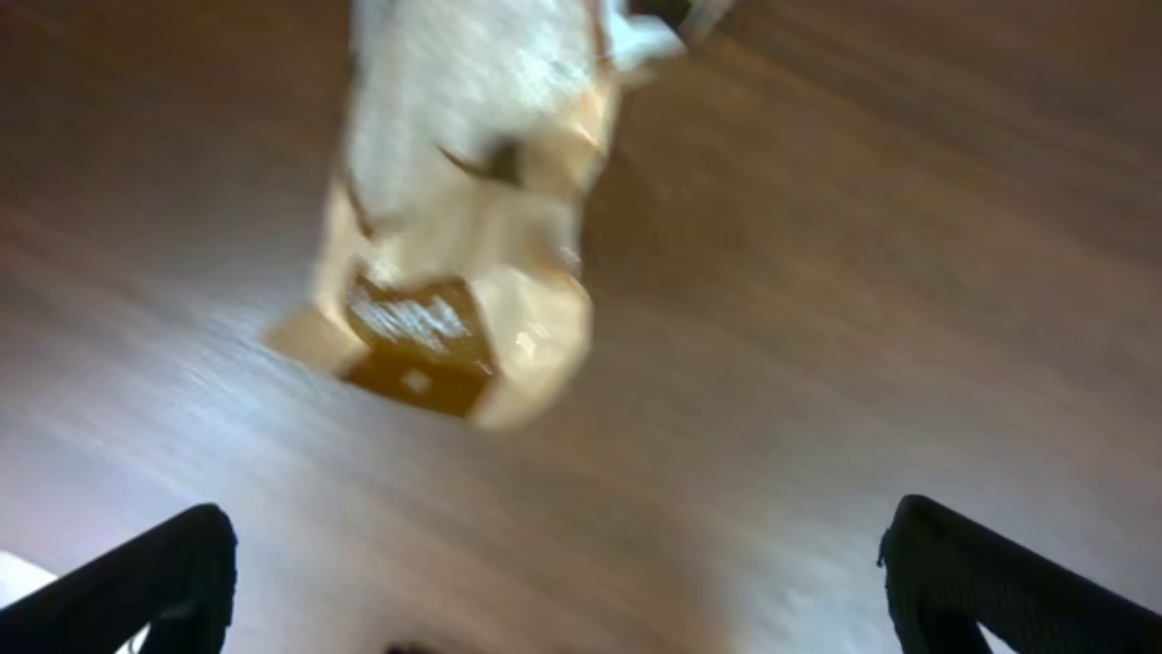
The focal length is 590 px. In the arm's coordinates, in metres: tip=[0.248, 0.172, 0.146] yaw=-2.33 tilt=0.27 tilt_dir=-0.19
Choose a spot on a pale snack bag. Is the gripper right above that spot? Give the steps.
Pale snack bag: pixel (442, 320)
Where the gripper would land: (637, 325)
Error right in the image ≈ -0.063 m
Error up in the image ≈ 0.012 m
Image right, in the arm's axes = (cos(yaw), sin(yaw)) = (cos(-2.33), sin(-2.33)) = (-0.688, -0.725)
Image up, in the arm's axes = (-sin(yaw), cos(yaw)) = (0.725, -0.688)
Move = error right × image right + error up × image up = -0.063 × (-0.688, -0.725) + 0.012 × (0.725, -0.688) = (0.052, 0.037) m
New position = tip + move = (0.248, 0.172) + (0.052, 0.037) = (0.300, 0.209) m
Distance to move = √(0.052² + 0.037²) = 0.064 m
Lined up (within 0.02 m)? 0.064 ≥ 0.02, so no
